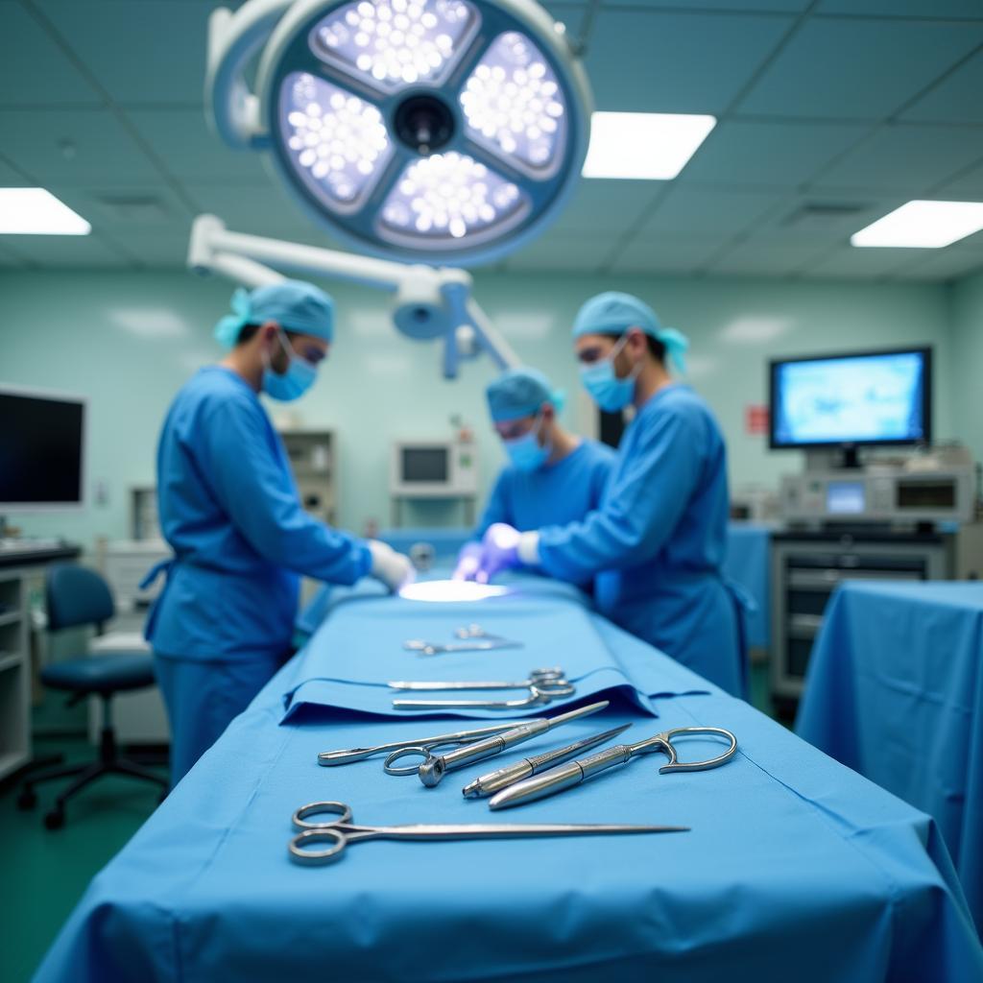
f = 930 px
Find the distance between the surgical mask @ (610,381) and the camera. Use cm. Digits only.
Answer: 230.6
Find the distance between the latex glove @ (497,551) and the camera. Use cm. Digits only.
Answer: 231.9
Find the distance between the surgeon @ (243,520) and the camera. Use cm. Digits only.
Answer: 195.1
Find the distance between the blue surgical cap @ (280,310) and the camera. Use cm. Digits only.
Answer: 214.9
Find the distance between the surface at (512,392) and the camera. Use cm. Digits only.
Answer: 256.8
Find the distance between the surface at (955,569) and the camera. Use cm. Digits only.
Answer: 318.4
